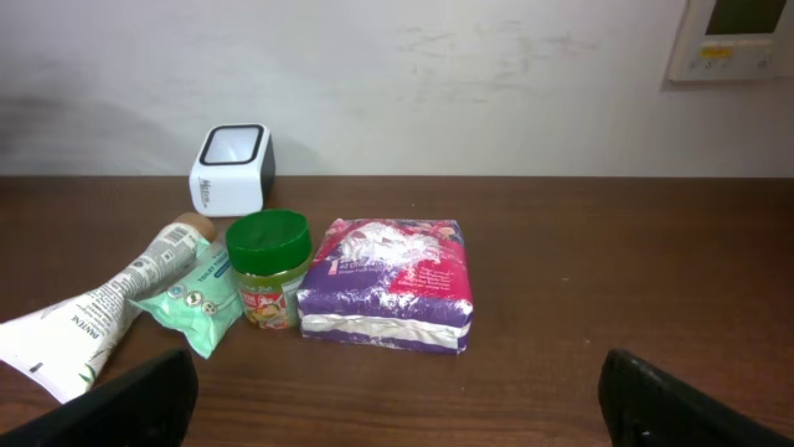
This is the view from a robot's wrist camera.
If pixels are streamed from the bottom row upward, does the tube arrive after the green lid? No.
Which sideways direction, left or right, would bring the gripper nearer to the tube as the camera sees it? Left.
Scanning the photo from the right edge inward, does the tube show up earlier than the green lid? No.
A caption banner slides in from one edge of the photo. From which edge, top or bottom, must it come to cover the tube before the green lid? Bottom.
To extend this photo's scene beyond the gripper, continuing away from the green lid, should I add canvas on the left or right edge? Right.
